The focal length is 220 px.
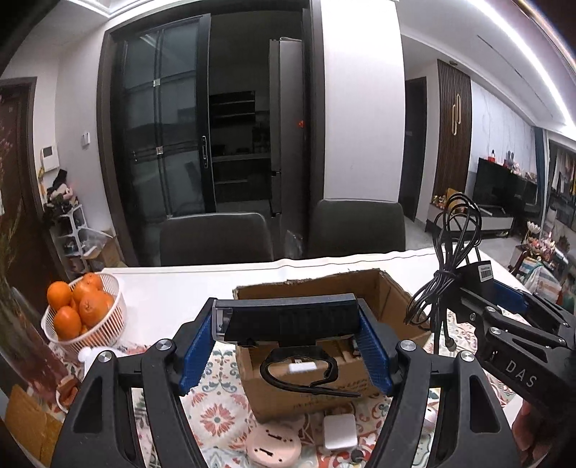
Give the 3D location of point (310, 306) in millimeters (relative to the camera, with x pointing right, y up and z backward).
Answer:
(11, -27, -96)

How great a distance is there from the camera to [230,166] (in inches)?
116.96

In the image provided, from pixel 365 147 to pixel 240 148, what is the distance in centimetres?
225.0

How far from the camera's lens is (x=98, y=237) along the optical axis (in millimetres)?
1195

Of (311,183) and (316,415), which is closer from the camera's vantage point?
(316,415)

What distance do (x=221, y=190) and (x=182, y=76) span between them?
2158 mm

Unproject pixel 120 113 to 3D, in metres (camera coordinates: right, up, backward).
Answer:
(-1.158, 0.922, -1.012)

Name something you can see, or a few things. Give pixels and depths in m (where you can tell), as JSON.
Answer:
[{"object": "cardboard box", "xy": [320, 288], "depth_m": 0.318}, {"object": "pink disc", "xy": [275, 443]}, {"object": "black bar", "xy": [288, 321], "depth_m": 0.093}, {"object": "black power adapter", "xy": [477, 275]}]

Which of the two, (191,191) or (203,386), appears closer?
(203,386)

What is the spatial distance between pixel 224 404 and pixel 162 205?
4.884 ft

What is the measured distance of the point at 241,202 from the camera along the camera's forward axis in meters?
3.16

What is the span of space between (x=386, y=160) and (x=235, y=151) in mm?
2352

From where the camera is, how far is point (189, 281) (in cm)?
54.0

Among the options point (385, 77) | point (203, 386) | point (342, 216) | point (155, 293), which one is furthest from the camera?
point (385, 77)

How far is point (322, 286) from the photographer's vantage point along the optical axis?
316 millimetres

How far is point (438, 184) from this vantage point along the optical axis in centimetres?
219.0

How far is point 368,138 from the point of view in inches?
48.50

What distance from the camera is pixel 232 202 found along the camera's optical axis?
10.510ft
